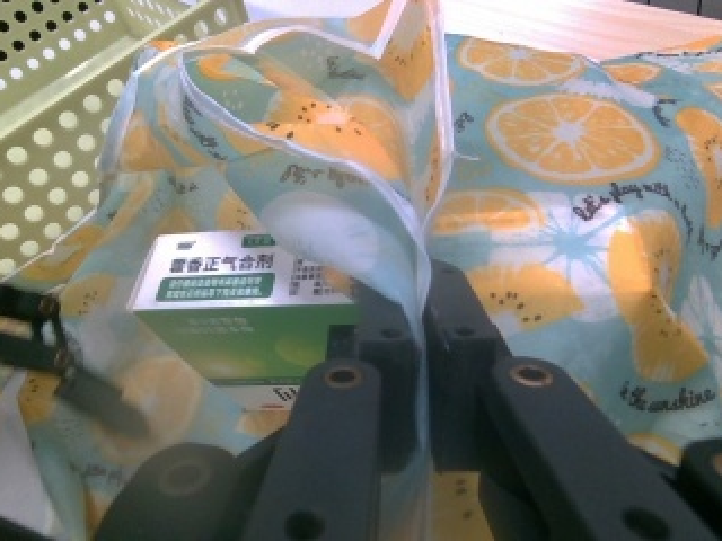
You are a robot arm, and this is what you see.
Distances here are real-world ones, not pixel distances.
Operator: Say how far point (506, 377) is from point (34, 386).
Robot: approx. 233 millimeters
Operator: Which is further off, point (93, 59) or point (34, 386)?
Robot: point (93, 59)
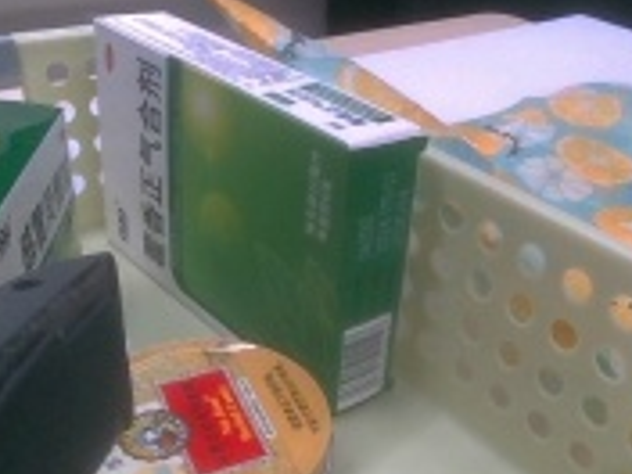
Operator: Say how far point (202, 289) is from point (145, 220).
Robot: approx. 40 millimeters
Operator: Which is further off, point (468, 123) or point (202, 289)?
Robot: point (468, 123)
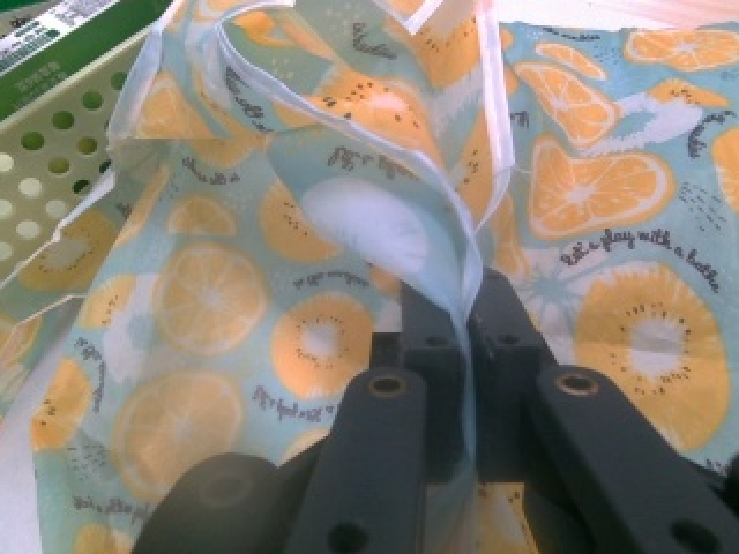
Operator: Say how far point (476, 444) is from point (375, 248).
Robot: approx. 50 millimeters
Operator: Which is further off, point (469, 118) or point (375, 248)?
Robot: point (469, 118)
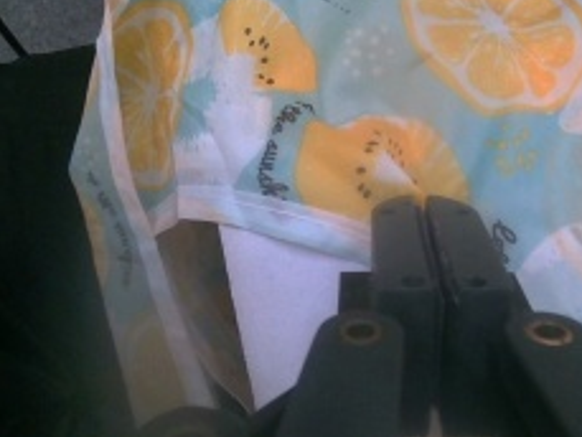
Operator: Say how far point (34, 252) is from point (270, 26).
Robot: approx. 150 millimeters
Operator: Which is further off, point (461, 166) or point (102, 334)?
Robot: point (102, 334)
